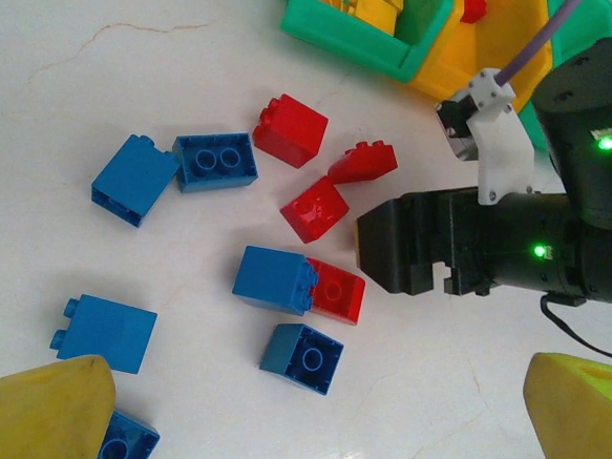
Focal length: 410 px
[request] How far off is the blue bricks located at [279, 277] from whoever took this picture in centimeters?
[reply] The camera is 24.7 cm from the blue bricks located at [279, 277].
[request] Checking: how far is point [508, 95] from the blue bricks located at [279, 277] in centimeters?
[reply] About 16.7 cm.
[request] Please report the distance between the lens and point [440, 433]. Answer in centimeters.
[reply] It's 32.5 cm away.
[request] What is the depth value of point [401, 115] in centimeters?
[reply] Close to 37.7 cm.
